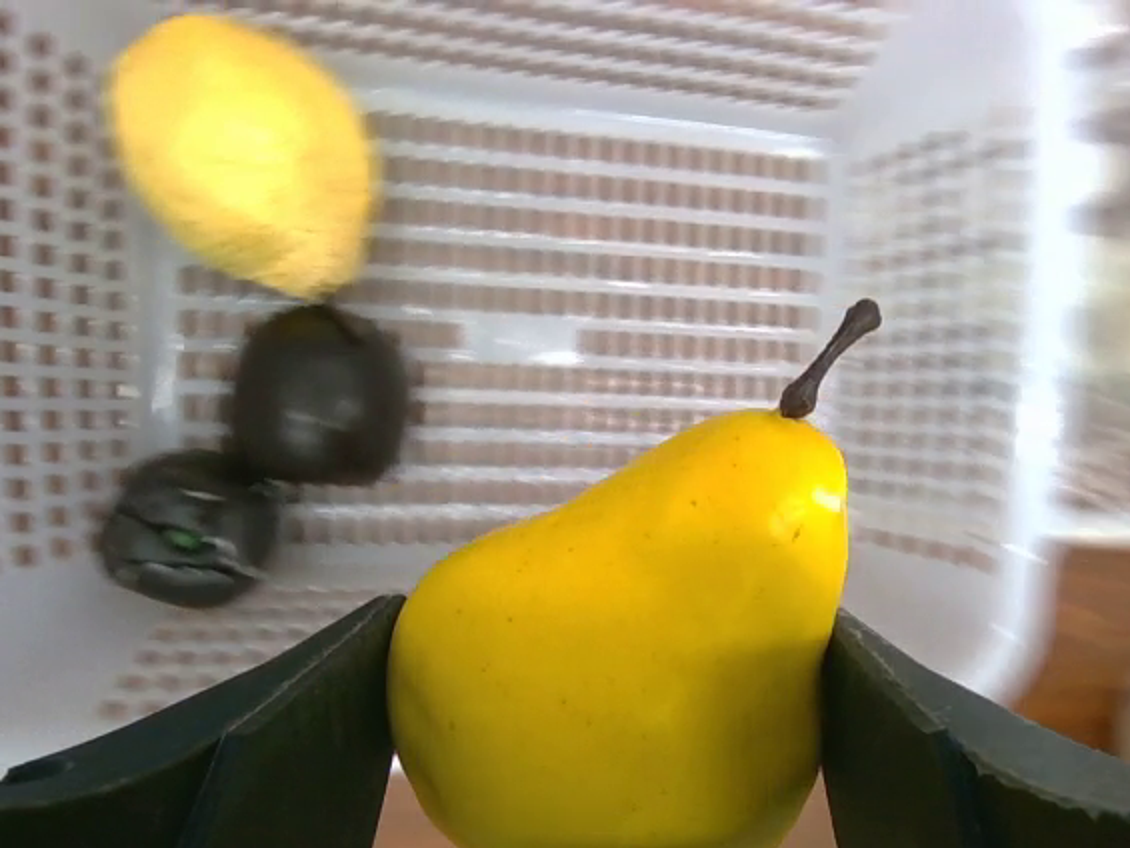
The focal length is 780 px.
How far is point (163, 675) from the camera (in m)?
0.23
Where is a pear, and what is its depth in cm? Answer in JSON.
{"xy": [603, 671], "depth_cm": 11.2}
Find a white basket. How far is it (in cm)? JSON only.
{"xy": [647, 199], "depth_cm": 32.7}
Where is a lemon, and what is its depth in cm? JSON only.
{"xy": [247, 151], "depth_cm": 22.6}
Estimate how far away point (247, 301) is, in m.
0.30
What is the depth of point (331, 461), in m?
0.26
